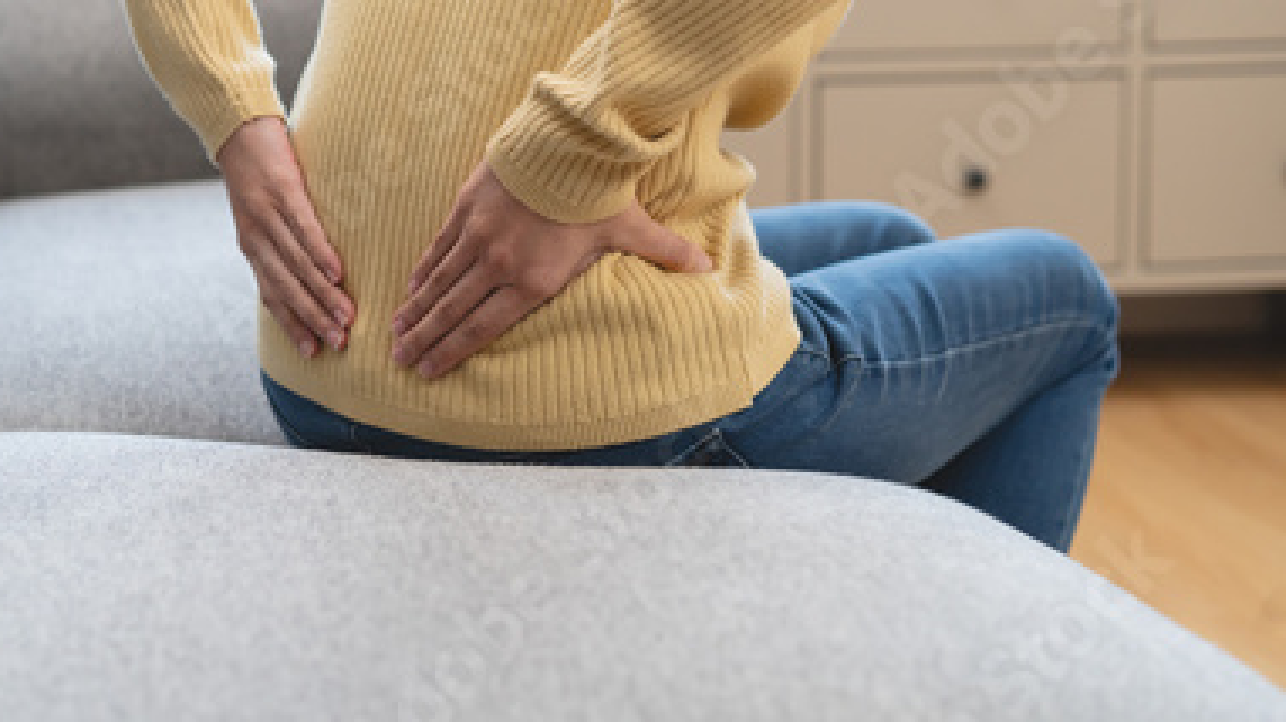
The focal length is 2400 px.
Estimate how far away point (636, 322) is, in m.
1.585
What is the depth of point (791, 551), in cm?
140.0
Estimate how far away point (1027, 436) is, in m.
1.909
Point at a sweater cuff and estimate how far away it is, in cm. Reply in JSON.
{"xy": [561, 163], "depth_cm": 152.4}
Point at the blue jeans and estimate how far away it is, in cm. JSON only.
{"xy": [886, 372], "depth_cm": 173.0}
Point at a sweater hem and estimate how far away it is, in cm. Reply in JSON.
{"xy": [524, 430], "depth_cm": 160.2}
